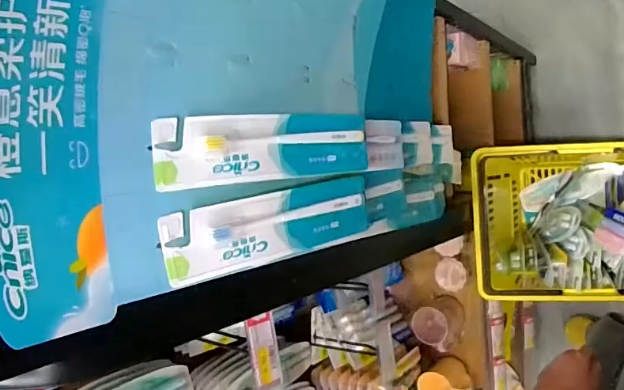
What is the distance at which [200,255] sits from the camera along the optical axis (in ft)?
1.374

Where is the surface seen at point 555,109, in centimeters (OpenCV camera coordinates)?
(68.6, -25.7, 126.1)

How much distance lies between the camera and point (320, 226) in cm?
50.0

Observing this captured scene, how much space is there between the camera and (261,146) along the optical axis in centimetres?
45.5

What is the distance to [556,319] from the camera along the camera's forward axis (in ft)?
4.435

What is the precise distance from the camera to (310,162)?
0.489 meters

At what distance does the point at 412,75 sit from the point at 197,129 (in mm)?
412

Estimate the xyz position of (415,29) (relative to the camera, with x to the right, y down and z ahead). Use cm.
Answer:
(14.9, -26.0, 72.3)

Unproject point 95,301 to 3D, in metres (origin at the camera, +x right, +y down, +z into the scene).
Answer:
(-0.174, 0.076, 0.348)

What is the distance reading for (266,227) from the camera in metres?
0.461

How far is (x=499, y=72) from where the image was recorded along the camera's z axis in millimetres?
1161

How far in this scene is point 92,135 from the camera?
35.9 centimetres

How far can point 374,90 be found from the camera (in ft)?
2.141
